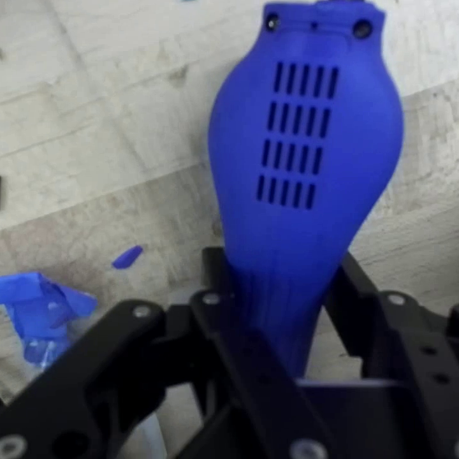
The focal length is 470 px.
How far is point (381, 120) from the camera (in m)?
0.123
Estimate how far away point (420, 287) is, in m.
0.206
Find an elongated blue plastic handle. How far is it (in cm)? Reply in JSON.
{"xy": [306, 112], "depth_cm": 12.2}
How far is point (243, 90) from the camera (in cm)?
12.9
